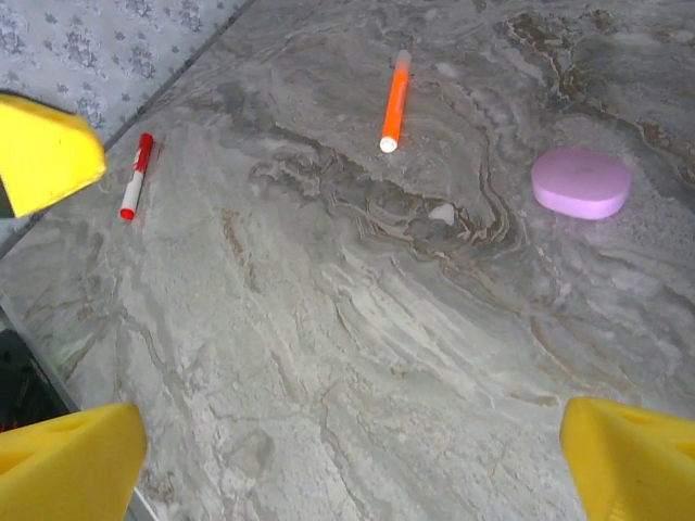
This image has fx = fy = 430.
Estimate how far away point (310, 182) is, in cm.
40.6
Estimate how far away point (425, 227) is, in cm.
32.7
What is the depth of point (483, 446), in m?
0.234
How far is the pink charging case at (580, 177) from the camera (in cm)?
28.2
